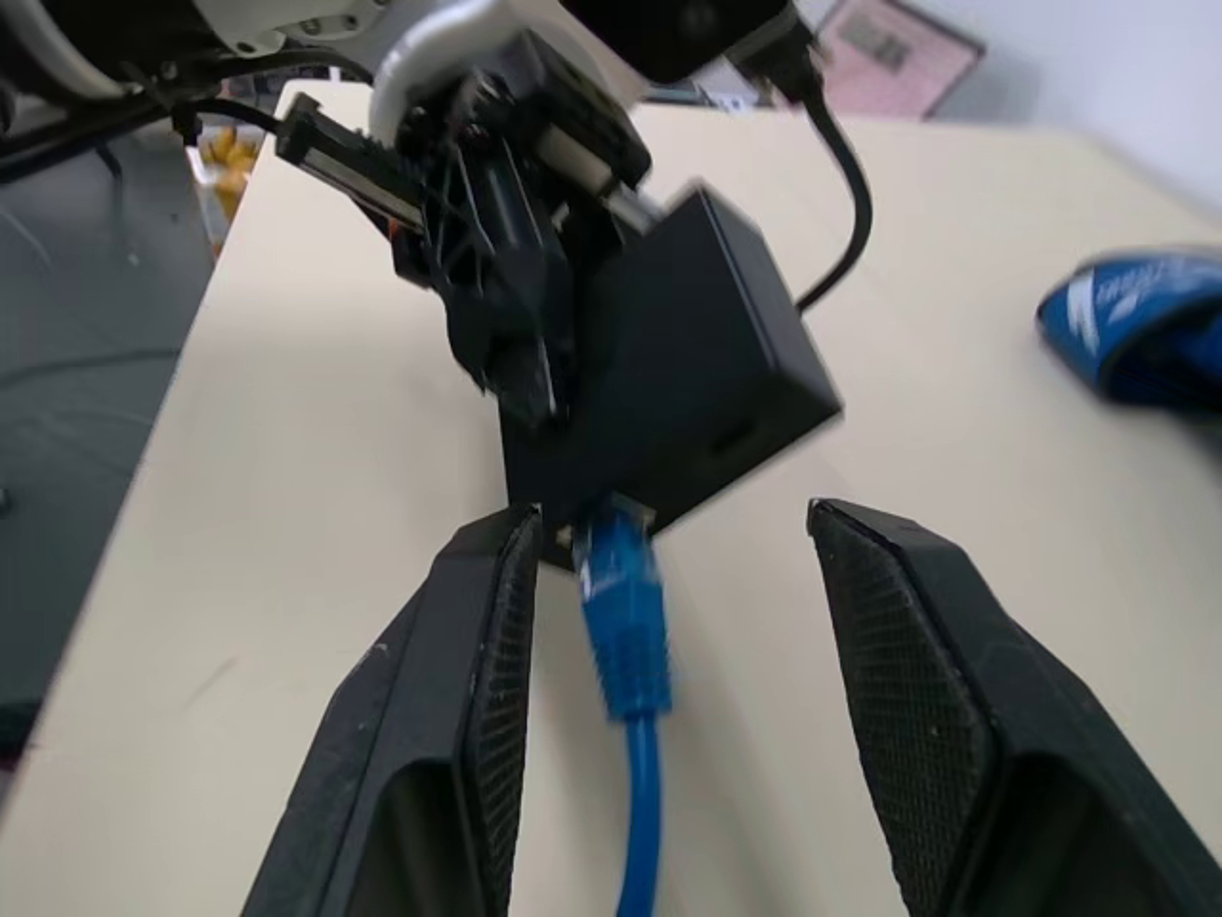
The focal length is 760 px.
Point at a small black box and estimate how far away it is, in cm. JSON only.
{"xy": [701, 377], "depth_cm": 12.0}
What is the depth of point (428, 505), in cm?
27.4
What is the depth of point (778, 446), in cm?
12.1
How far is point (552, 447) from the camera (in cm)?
13.8
